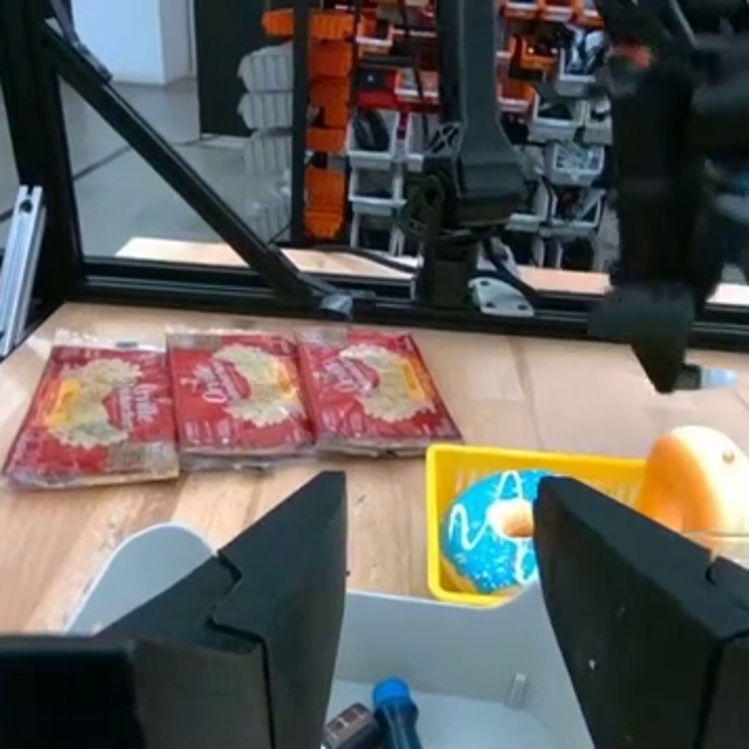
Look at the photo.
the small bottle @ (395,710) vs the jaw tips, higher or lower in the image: lower
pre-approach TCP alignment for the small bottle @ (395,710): left 0 cm, down 17 cm
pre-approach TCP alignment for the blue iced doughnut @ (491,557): right 4 cm, down 13 cm
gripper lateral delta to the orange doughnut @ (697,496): right 13 cm
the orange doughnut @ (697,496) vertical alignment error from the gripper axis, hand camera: down 9 cm
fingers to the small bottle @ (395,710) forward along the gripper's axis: 12 cm
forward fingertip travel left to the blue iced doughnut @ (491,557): 16 cm
